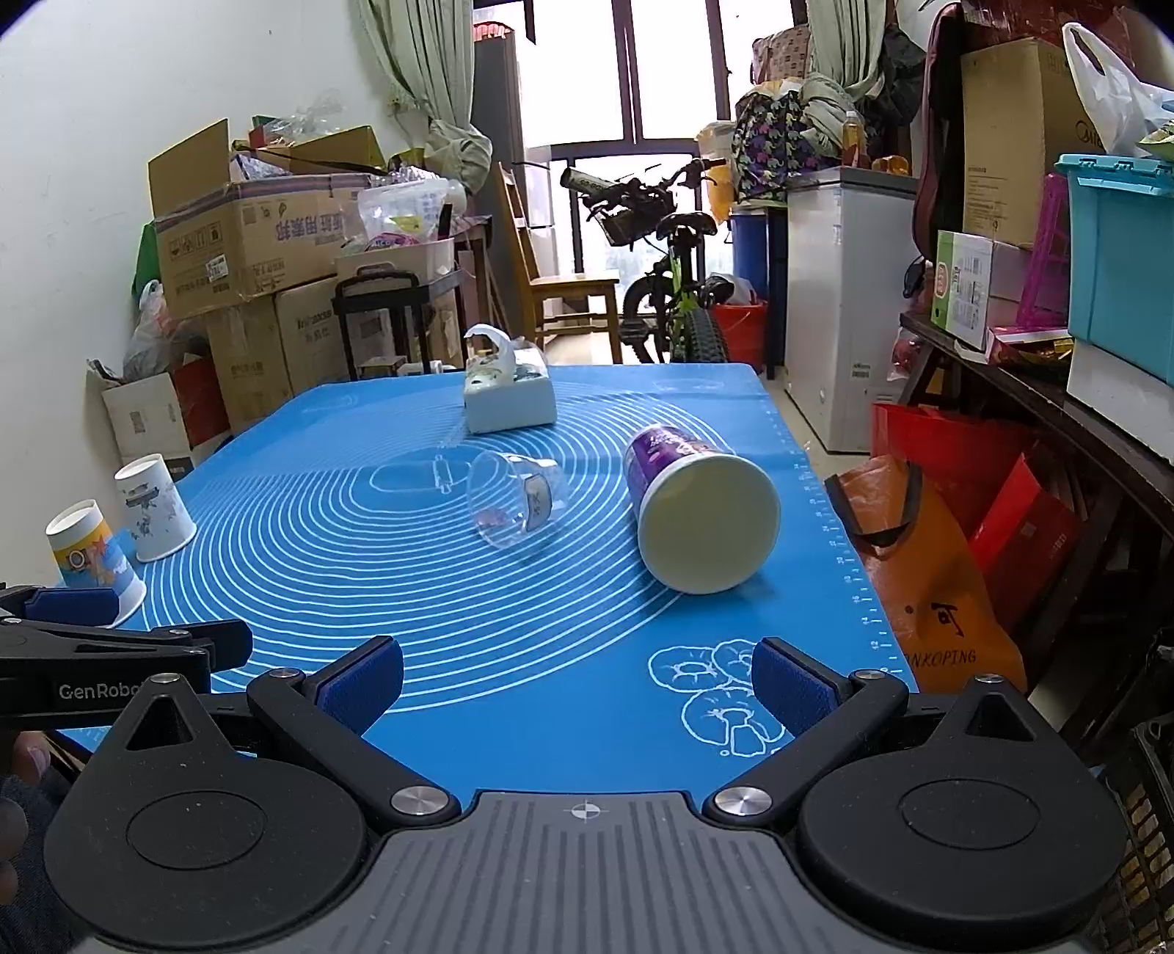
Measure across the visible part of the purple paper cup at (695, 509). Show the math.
True size ~ 7.6 cm
Edge pixels: (662, 582), (721, 452)
Apparent size = sqrt((721 - 662)**2 + (582 - 452)**2) = 143 px
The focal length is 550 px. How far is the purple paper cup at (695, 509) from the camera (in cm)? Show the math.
Depth = focal length * true size / apparent size = 550 * 7.6 / 143 = 29.2 cm
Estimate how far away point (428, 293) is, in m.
0.920
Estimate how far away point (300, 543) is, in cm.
38.1
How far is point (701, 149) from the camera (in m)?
2.406
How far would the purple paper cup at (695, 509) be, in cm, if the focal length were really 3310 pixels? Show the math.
Depth = focal length * true size / apparent size = 3310 * 7.6 / 143 = 175.9 cm
